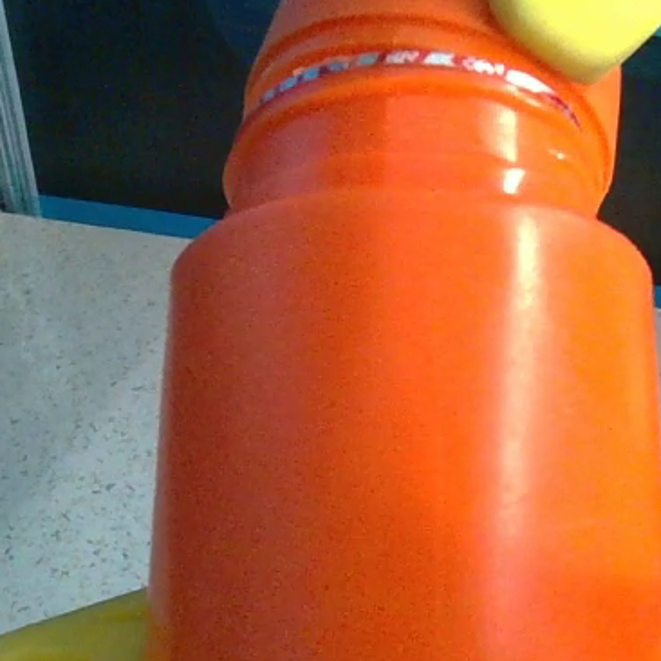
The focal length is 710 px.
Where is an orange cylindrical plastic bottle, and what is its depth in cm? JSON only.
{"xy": [412, 587], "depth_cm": 4.8}
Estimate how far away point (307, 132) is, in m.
0.064
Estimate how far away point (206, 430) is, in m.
0.055
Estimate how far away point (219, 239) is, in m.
0.059
